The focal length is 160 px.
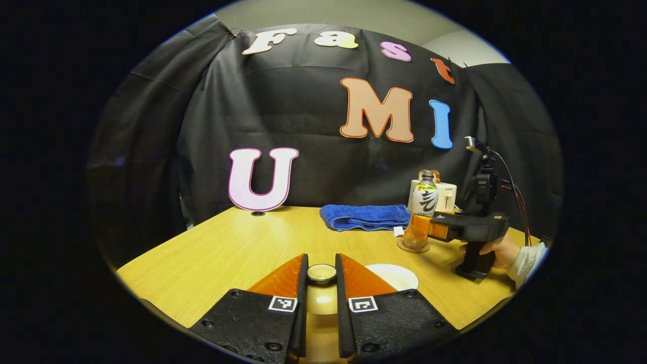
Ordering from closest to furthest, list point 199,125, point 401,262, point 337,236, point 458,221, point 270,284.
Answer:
point 270,284
point 458,221
point 401,262
point 337,236
point 199,125

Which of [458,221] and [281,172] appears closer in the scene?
[458,221]

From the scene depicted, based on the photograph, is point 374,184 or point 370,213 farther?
point 374,184

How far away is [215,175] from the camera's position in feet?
1.974

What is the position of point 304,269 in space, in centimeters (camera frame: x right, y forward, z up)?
(-1.5, 11.9, -8.0)

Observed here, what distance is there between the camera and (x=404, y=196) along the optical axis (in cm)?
69.9

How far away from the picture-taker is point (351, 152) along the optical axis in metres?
0.656

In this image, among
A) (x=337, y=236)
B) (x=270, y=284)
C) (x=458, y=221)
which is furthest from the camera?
(x=337, y=236)

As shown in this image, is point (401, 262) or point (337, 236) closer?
point (401, 262)

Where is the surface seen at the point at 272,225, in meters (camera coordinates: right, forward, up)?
(-0.156, 0.472, -0.144)

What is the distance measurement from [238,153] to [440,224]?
75.3 cm

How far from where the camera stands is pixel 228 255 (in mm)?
259

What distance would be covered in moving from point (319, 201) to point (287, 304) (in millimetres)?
641

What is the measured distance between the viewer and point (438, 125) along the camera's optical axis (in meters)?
0.613

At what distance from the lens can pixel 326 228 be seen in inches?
18.76

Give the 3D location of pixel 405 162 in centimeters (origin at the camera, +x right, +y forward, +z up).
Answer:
(38.4, 67.0, 12.0)

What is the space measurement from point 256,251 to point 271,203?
34.4 centimetres

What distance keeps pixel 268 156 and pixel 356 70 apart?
633 millimetres

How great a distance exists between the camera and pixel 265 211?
0.614 m

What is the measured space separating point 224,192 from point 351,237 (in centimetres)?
57.4

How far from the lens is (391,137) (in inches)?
25.03

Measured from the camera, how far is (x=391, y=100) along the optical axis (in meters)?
0.593

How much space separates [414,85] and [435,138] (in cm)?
33.3
